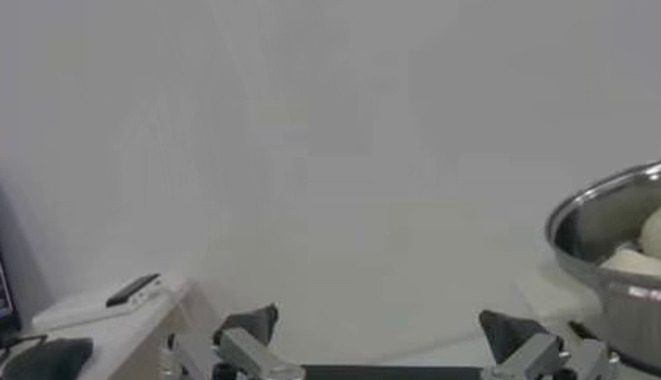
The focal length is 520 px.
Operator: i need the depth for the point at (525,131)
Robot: The camera is 65.7 centimeters from the point at (525,131).
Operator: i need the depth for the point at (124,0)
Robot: The camera is 70.4 centimeters from the point at (124,0).
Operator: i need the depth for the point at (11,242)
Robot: The camera is 80.6 centimeters from the point at (11,242).
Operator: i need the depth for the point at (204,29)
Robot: The camera is 69.5 centimeters from the point at (204,29).
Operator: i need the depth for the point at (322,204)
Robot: The camera is 72.0 centimeters from the point at (322,204).
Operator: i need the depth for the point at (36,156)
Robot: The camera is 77.1 centimeters from the point at (36,156).
